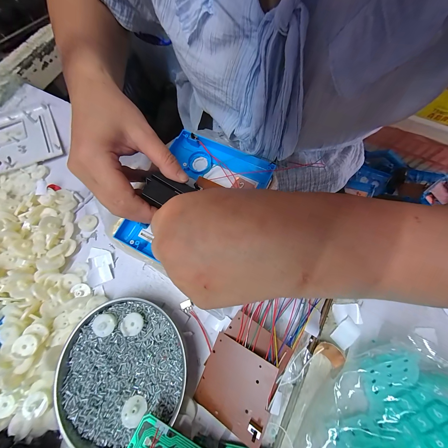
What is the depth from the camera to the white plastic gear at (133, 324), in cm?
21.9
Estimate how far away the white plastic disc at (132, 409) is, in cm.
19.3
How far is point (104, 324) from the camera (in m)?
0.21
